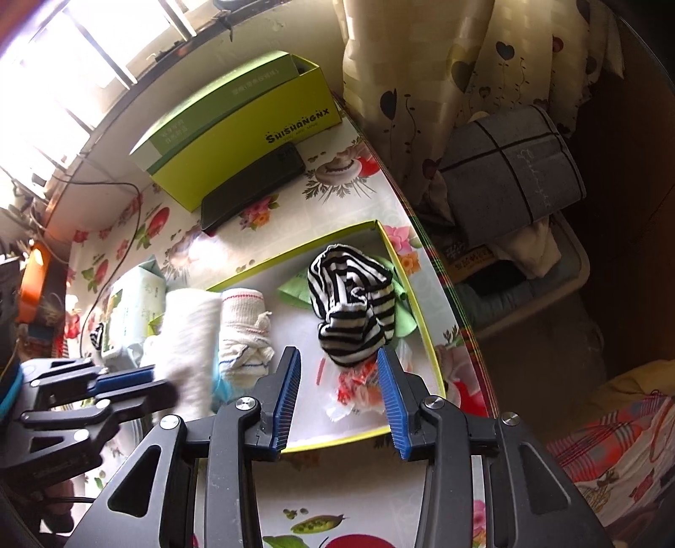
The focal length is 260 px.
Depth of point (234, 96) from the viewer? Approx. 23.4cm
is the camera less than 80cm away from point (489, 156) Yes
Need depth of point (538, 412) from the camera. Approx. 48.5cm
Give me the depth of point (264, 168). Approx. 31.3cm
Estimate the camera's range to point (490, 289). Approx. 45.9cm
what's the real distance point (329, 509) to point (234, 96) Approx. 44.0cm
